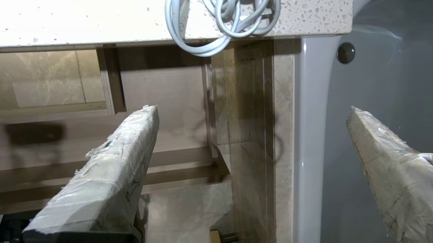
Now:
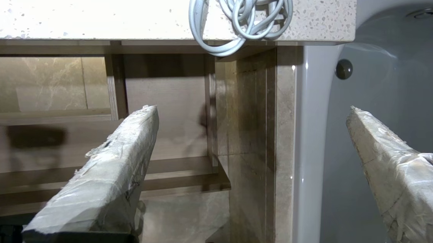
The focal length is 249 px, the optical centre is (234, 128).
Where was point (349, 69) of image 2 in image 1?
[352, 51]
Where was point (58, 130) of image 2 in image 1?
[56, 126]
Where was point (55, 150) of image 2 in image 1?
[55, 146]
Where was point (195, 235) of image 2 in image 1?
[200, 223]
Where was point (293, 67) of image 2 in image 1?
[291, 56]
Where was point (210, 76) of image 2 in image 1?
[206, 66]
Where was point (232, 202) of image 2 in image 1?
[235, 190]
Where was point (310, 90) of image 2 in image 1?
[309, 80]
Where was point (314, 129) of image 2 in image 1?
[314, 119]
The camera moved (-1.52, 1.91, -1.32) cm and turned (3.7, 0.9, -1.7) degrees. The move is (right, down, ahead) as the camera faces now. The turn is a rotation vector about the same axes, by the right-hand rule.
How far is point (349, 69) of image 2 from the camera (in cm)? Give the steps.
Same point in image 1: (352, 51)
Lens distortion: small
Corrected for the turn = (352, 51) rotated by (-3.7, -0.9, 1.7) degrees = (347, 72)
Parallax in y = 72 - 69 = 3 px, too small to triangulate
Depth ≈ 90.2 cm
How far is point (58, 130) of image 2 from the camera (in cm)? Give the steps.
Same point in image 1: (56, 126)
Lens distortion: small
Corrected for the turn = (56, 126) rotated by (-3.7, -0.9, 1.7) degrees = (50, 137)
Parallax in x = 50 - 58 = -8 px, too small to triangulate
Depth ≈ 73.8 cm
